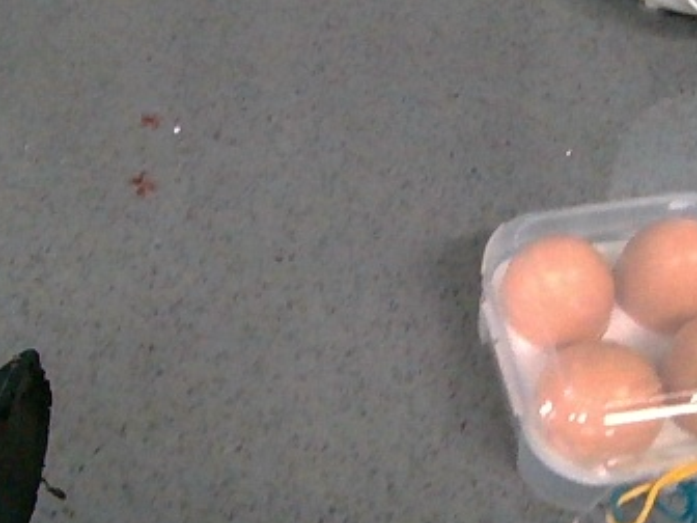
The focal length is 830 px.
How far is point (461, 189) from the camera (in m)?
0.409
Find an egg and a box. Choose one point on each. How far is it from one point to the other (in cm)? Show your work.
Egg: at (677, 264), depth: about 30.3 cm
Box: at (577, 482), depth: about 27.8 cm
Gap in the image plane: about 8.4 cm
Depth gap = 30.3 - 27.8 = 2.5 cm
Distance = sqrt(gap in the image plane^2 + depth gap^2) = sqrt(8.4^2 + 2.5^2) = 8.8 cm
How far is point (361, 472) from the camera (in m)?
0.315
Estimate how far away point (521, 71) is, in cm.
46.6
